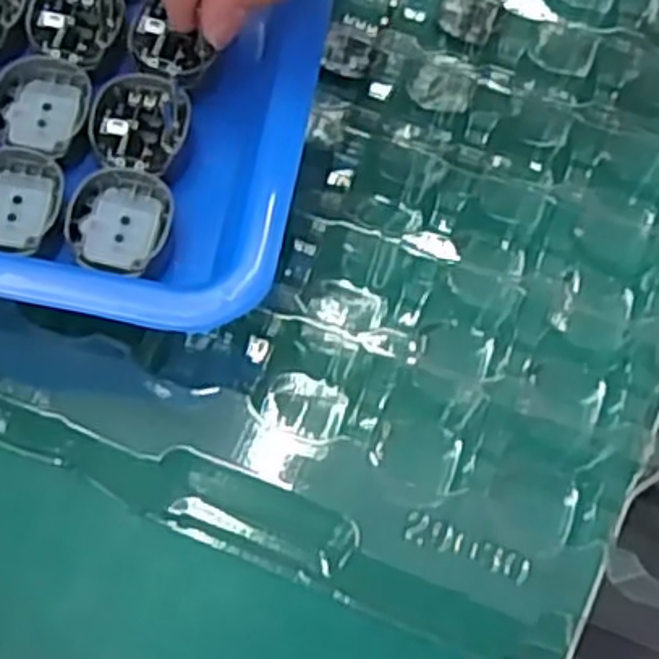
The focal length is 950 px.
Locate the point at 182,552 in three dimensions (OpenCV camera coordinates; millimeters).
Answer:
(-38, 56, 242)

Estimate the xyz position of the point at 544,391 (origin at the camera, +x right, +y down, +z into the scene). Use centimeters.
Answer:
(5.9, 1.7, 26.5)

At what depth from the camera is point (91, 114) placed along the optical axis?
0.784 ft

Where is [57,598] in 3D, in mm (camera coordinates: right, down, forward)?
(-68, 67, 236)

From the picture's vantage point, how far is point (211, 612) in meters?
0.24

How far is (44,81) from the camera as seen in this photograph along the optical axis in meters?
0.25

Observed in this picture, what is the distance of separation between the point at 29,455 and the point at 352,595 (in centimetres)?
9.0

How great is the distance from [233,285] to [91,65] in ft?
0.26

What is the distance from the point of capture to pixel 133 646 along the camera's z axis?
0.23 meters

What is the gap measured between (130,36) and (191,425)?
0.10 meters

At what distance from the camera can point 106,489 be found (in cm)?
24.6

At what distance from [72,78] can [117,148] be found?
0.03 metres

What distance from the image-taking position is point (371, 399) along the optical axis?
0.843ft

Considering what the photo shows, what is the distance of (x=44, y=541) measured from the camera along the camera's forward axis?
240 millimetres

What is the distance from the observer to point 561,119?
302mm

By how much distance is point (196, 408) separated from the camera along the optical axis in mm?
253

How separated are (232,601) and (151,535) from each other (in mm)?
26
